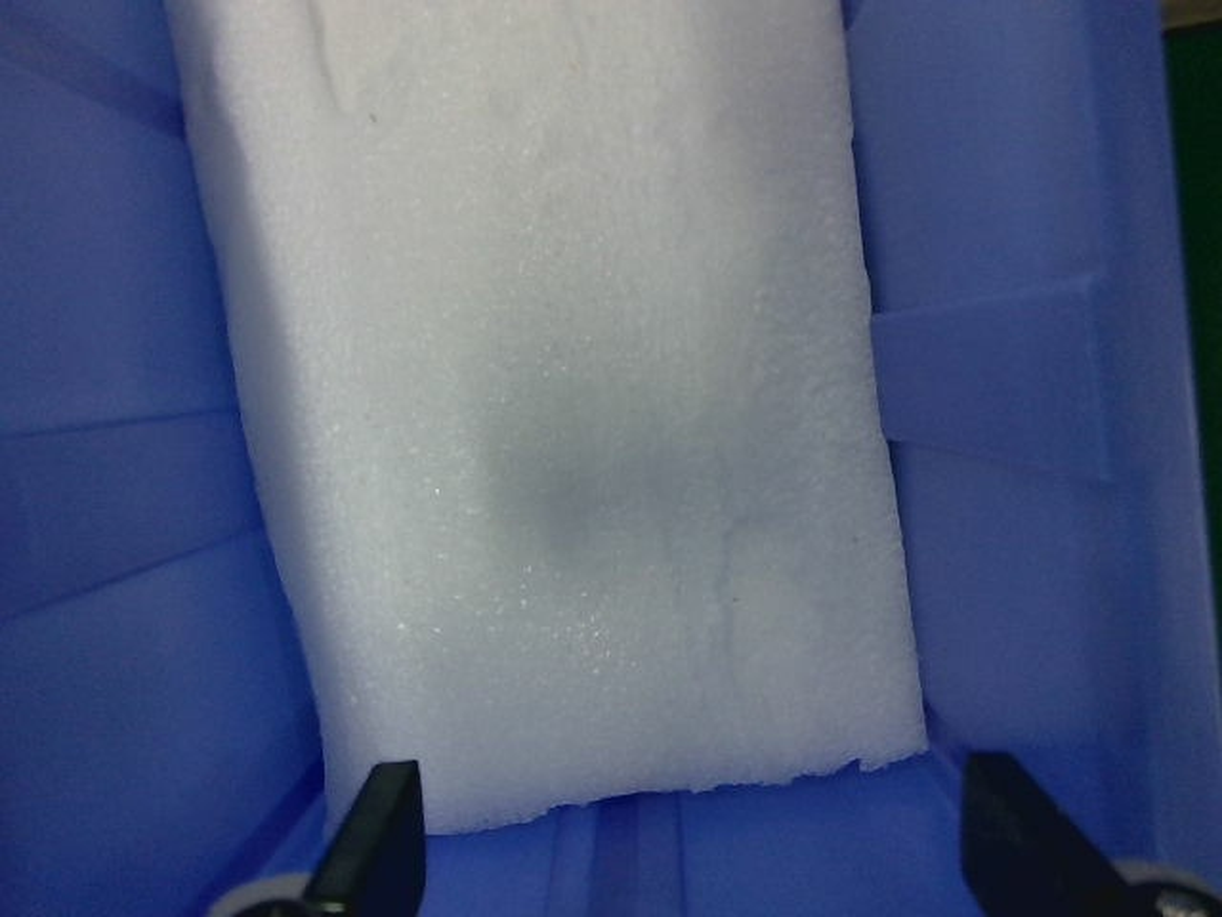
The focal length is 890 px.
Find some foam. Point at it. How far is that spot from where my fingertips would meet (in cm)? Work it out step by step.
Where the fingertips would meet: pixel (685, 779), depth ≈ 16.0 cm
Foam: pixel (541, 243), depth ≈ 23.0 cm
Forward = object depth - fingertip depth = 23.0 - 16.0 = 7.0 cm
Right of the fingertips ≈ -3.2 cm
Down from the fingertips ≈ -11.4 cm
Total distance = sqrt(forward^2 + right^2 + down^2) = sqrt(7.0^2 + (-3.2)^2 + (-11.4)^2) = 13.8 cm
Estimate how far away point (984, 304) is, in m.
0.161
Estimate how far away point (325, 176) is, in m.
0.230
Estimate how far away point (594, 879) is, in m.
0.213
